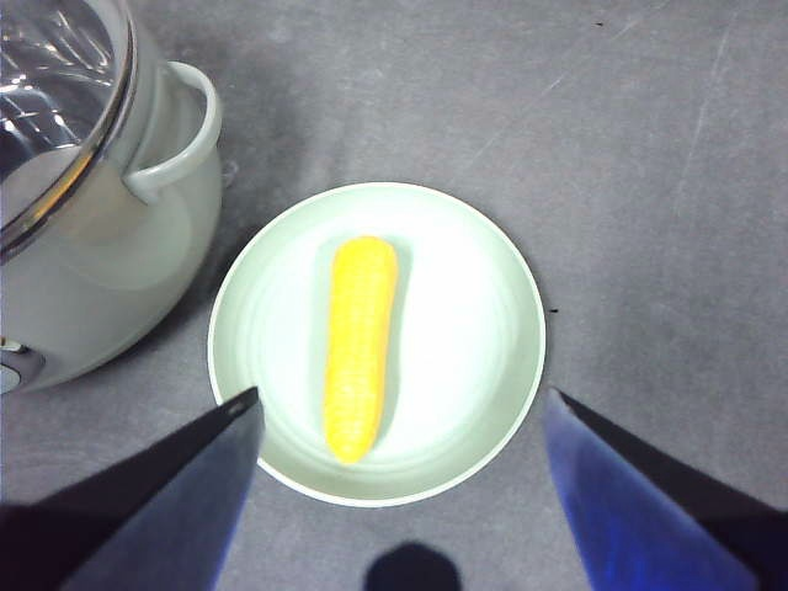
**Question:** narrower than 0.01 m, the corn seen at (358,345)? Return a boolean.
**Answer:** False

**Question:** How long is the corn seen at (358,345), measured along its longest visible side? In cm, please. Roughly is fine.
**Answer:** Approximately 13 cm.

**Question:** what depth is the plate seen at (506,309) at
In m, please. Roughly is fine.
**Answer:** Approximately 0.35 m.

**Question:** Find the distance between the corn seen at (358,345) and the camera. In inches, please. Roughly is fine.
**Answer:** Approximately 12 in.

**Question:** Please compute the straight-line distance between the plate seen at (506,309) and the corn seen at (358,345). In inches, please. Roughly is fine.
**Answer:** Approximately 4 in.

